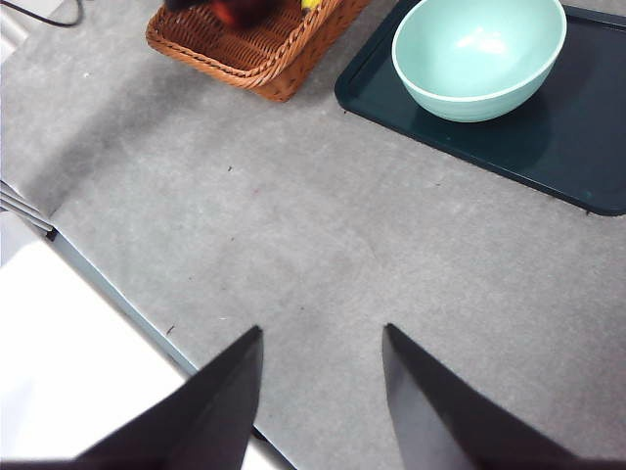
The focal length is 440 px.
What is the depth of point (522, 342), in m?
0.281
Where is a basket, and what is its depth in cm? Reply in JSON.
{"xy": [192, 36], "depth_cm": 48.9}
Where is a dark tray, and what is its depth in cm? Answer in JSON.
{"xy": [559, 144], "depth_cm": 32.4}
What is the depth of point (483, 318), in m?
0.295
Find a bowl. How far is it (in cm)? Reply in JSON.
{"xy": [470, 58], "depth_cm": 37.7}
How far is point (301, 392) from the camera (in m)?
0.313
